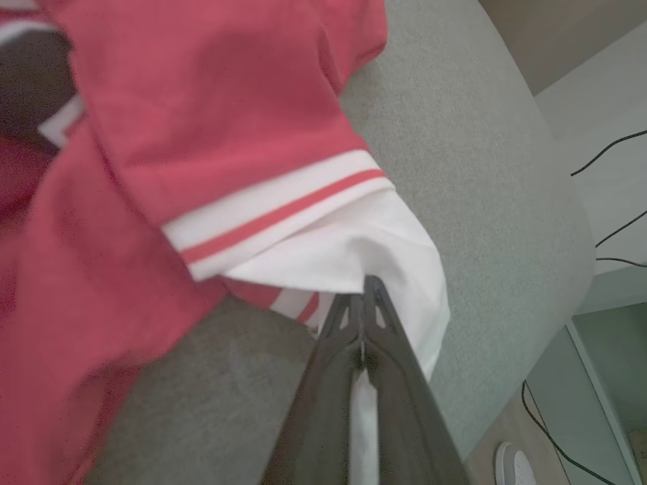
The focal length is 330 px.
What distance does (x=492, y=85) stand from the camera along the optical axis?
0.363 meters

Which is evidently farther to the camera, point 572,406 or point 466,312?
point 572,406

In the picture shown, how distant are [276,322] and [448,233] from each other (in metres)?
0.140

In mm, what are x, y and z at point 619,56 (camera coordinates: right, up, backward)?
(635, 404, -635)

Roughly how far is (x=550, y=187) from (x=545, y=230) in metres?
0.085

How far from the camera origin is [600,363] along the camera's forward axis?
2.377 feet

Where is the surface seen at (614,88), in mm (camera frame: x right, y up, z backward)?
(638, 343, -652)

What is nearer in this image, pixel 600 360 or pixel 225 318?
pixel 225 318

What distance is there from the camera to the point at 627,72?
631 millimetres

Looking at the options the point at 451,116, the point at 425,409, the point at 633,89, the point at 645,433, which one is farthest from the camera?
the point at 645,433

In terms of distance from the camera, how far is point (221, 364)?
11.8 cm

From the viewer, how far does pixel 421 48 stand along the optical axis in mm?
281

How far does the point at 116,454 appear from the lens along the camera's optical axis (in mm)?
96

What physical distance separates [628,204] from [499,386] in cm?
68.8

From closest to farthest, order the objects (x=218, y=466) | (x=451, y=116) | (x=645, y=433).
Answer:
(x=218, y=466) < (x=451, y=116) < (x=645, y=433)

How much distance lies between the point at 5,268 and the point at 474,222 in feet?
0.826

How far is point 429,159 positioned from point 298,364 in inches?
6.63

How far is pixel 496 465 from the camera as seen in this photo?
62.7cm

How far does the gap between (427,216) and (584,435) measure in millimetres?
901

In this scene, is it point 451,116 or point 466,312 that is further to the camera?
point 451,116

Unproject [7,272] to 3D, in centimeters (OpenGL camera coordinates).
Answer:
(-7.9, -0.8, -8.8)

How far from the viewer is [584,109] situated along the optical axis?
2.302 ft

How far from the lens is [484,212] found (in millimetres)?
258
